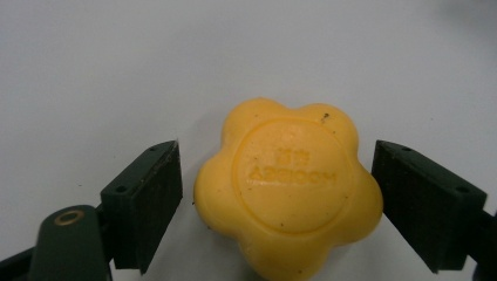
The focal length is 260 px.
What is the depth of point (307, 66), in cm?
13.8
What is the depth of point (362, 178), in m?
0.084
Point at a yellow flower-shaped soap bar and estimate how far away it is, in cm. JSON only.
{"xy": [290, 189], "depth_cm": 8.0}
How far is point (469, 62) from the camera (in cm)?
14.2
